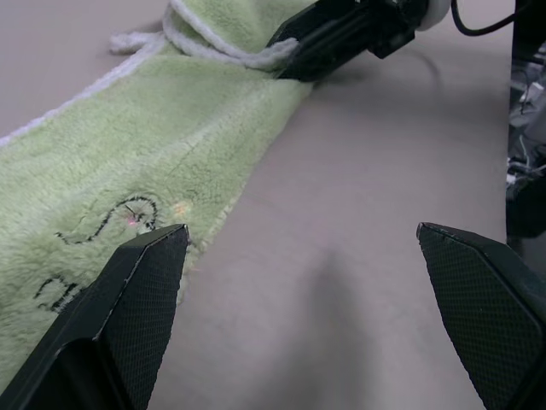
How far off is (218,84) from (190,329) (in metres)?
0.15

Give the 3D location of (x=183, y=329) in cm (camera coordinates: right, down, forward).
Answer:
(-3.2, 4.4, 12.0)

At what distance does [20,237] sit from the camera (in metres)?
0.10

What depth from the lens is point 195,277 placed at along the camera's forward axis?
134 millimetres

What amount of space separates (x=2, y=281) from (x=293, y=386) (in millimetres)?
94

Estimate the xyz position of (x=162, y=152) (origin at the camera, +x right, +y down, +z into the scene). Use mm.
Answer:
(-47, -23, 144)

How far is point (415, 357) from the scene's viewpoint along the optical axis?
0.12 metres

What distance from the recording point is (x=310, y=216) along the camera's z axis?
161mm

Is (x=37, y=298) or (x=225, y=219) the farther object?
(x=225, y=219)

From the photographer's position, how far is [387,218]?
16.5 cm

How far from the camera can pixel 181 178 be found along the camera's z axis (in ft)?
0.47

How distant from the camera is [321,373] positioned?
11.6 cm

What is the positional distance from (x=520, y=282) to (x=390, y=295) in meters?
0.08

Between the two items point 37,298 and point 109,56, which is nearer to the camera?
point 37,298

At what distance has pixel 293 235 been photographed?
0.503ft

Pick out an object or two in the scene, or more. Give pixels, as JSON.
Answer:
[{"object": "towel", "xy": [128, 153]}]

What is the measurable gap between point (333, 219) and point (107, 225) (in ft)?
0.32

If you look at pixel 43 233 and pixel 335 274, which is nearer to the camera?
pixel 43 233
